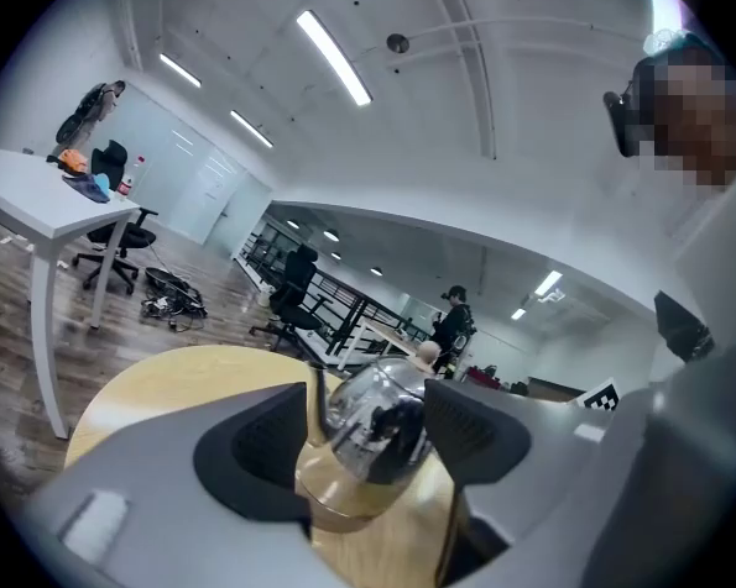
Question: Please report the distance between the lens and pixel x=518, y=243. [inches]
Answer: Pixel x=518, y=243 sits about 60.2 inches away.

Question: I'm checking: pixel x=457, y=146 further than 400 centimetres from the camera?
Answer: no

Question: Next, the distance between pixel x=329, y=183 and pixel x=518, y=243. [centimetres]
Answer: I'd say 336.3 centimetres.

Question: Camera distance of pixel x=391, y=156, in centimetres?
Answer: 266.0 centimetres from the camera.

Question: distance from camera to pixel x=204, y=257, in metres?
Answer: I'd estimate 3.194 metres.

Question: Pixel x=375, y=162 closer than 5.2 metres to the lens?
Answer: yes

